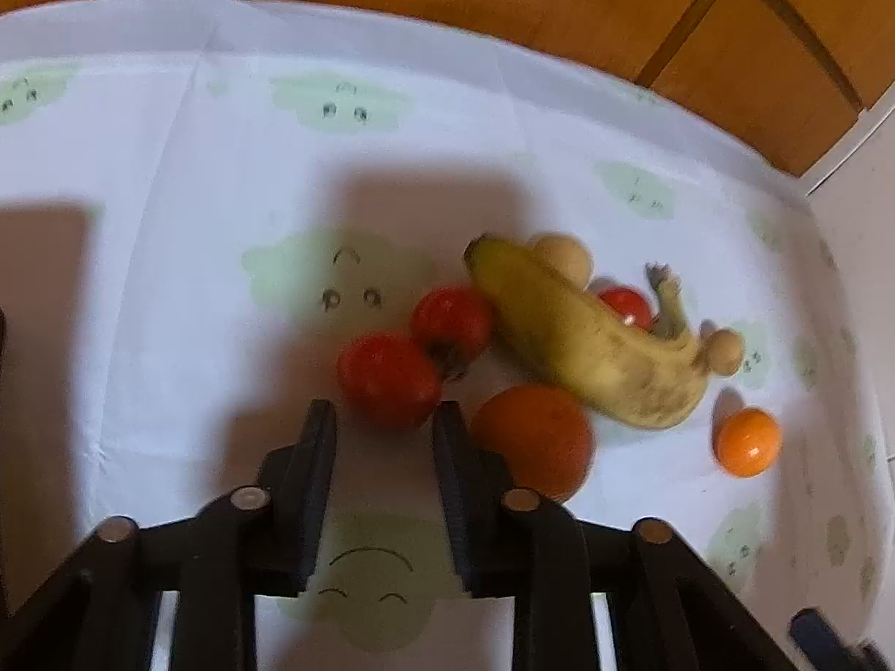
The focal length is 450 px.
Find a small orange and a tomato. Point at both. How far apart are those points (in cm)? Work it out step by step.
Small orange: at (532, 423), depth ≈ 11.6 cm
Tomato: at (391, 384), depth ≈ 12.1 cm
Gap across the image ≈ 4.1 cm
Depth gap = 12.1 - 11.6 = 0.5 cm
Distance = sqrt(gap across the image^2 + depth gap^2) = sqrt(4.1^2 + 0.5^2) = 4.1 cm
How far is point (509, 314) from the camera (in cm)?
14.5
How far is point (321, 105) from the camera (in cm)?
19.1
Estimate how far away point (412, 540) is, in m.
0.121
